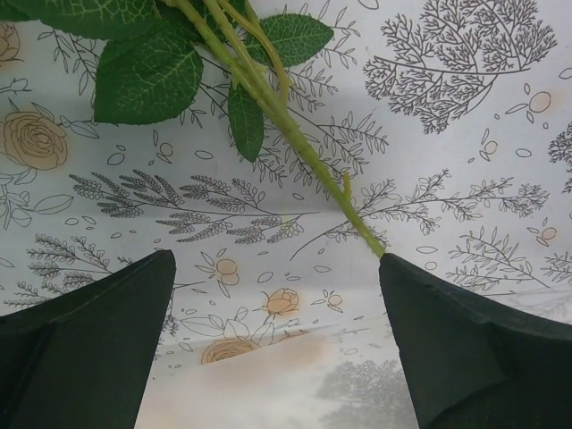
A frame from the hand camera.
Okay, the point at (x=23, y=58) versus the point at (x=490, y=230): which one's closer to the camera? Answer in a sentence. That's the point at (x=23, y=58).
Work out whether the point at (x=380, y=228) or the point at (x=403, y=21) is the more distant one. Answer in a sentence. The point at (x=380, y=228) is the farther one.
How far from the camera would you say the point at (x=340, y=209) is (centimetres)? Tell me briefly. 17.1 cm from the camera.
Tell me if the point at (x=19, y=196) is farther away than the point at (x=41, y=65). Write 1 for yes and 0 for no. 1
